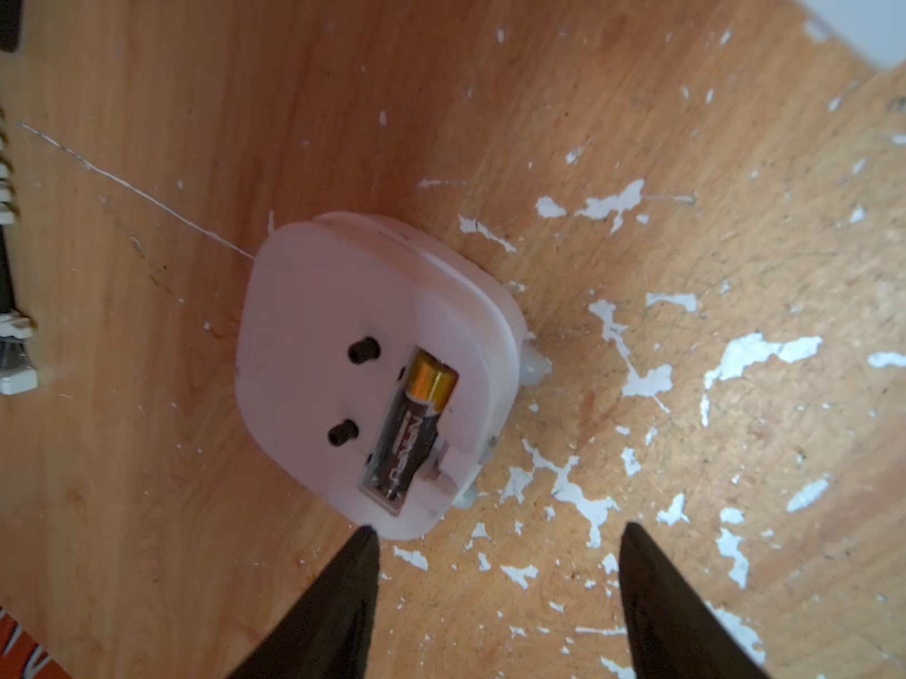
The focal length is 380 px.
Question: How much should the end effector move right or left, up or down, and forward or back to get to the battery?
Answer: Left: 2.9 centimeters, up: 0.4 centimeters, forward: 2.7 centimeters.

